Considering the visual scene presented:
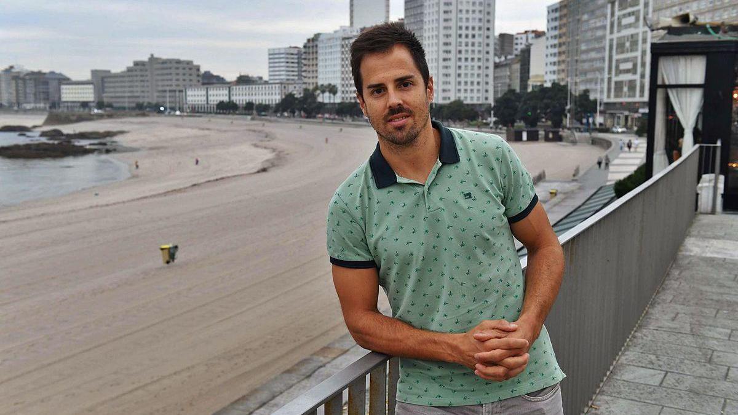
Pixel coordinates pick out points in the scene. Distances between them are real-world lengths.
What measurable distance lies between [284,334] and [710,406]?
8.32 meters

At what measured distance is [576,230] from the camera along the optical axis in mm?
3420

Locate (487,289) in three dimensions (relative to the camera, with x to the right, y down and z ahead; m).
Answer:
(0.34, 0.23, 2.02)

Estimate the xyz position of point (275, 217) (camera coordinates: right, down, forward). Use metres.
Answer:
(-3.25, 0.34, 24.77)

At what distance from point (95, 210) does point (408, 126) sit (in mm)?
27407

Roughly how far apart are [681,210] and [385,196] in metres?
6.66

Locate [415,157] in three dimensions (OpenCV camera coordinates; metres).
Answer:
(0.13, -0.14, 2.05)

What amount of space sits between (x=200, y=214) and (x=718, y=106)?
18.9 metres

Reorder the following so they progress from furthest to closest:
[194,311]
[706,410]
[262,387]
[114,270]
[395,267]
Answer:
[114,270], [194,311], [262,387], [706,410], [395,267]

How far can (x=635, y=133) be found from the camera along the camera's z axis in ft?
232

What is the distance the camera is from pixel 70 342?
38.6 feet

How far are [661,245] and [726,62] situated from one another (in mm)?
5300

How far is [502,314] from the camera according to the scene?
81.3 inches

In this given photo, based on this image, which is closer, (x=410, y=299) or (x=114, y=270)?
(x=410, y=299)

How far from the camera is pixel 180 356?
35.1 feet

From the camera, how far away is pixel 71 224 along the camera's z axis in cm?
2433

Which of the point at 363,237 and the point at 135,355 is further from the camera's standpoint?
the point at 135,355

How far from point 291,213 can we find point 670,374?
71.4 feet

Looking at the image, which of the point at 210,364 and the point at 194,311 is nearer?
the point at 210,364

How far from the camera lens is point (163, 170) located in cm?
4697

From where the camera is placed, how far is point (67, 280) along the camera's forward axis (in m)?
16.4

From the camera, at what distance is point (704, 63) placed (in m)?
10.4

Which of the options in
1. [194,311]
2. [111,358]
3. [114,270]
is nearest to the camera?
[111,358]
